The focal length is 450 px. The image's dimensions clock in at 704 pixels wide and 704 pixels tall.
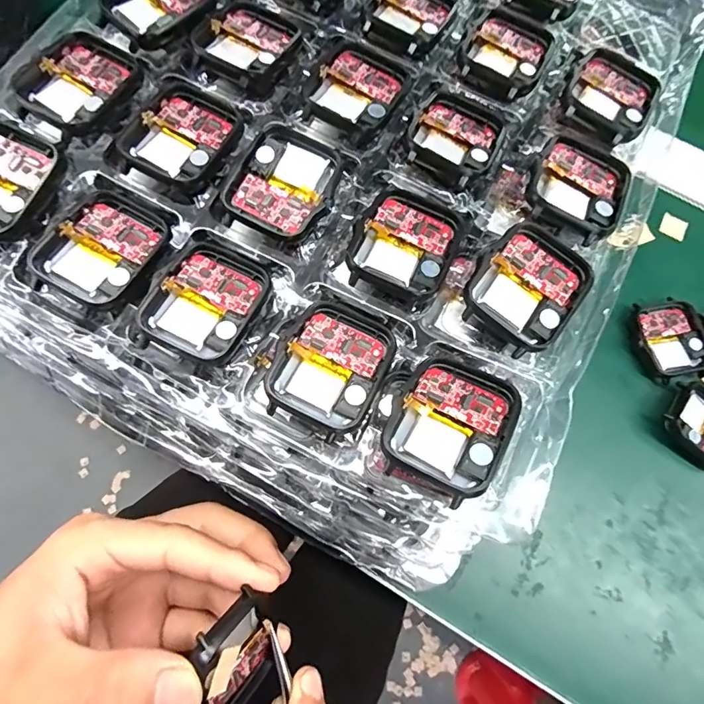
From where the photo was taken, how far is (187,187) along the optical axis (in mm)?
175

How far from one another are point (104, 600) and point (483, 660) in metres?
0.882

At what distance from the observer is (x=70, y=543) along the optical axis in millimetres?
179

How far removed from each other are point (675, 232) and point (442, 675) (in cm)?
88.9

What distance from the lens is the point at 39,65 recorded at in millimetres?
183

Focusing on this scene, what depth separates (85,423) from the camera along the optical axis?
0.932m

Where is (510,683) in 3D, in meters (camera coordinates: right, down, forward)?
(0.266, 0.558, 0.750)

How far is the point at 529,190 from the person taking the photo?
175 millimetres

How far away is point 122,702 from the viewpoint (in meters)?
0.143

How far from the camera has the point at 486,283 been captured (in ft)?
0.550

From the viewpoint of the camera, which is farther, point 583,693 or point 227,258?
point 583,693

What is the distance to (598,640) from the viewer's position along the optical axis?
220mm

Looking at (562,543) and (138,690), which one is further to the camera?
(562,543)

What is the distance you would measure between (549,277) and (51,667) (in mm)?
223

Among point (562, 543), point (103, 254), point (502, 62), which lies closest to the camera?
point (103, 254)

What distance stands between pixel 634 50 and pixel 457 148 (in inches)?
4.64

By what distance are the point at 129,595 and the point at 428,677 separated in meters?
0.850

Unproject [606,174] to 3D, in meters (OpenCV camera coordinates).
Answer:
(0.106, -0.074, 0.186)

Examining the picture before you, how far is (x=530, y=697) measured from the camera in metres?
0.712

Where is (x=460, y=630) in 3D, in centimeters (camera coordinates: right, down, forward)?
(5.4, 13.7, 22.0)

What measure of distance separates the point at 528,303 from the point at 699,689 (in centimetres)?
21.2

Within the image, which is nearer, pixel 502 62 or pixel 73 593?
pixel 73 593

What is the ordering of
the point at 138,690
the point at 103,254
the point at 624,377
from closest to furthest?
the point at 138,690 → the point at 103,254 → the point at 624,377
